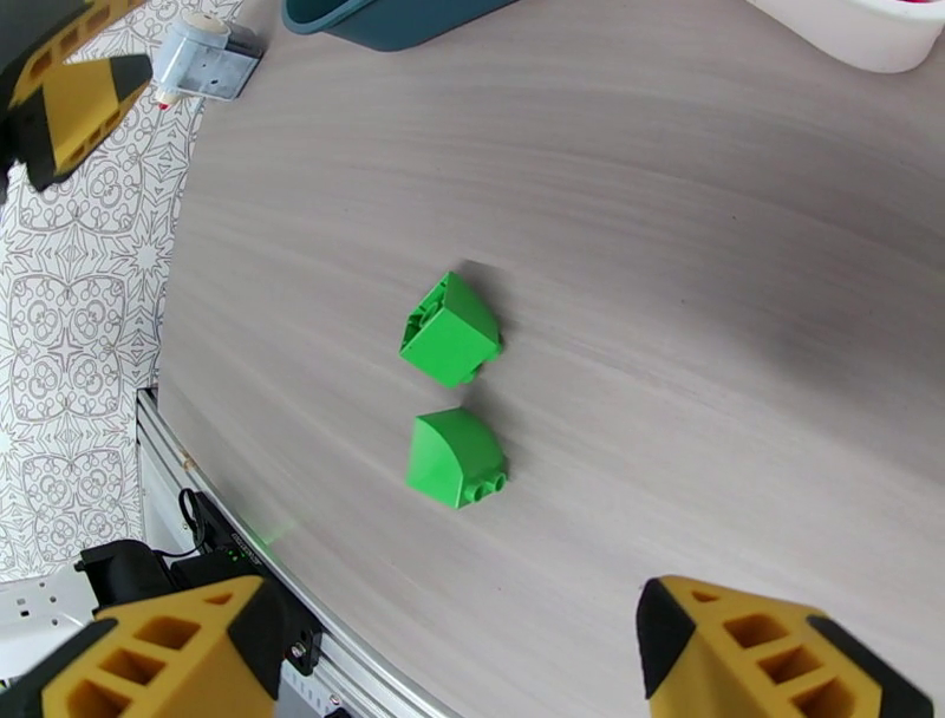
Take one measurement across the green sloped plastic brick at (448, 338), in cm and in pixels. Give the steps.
Real size ≈ 3.8 cm
Edges: (421, 368), (483, 302)
Size in the image = √((483 - 421)² + (368 - 302)²) = 91 px
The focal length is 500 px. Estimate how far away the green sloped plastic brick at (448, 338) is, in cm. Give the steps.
Distance = focal length · real size / size in the image = 500 · 3.8 / 91 = 20.9 cm
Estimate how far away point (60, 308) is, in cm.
41.4
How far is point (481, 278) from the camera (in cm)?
21.9
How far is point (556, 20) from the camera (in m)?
0.184
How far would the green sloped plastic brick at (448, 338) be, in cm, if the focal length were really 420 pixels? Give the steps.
Distance = focal length · real size / size in the image = 420 · 3.8 / 91 = 17.5 cm
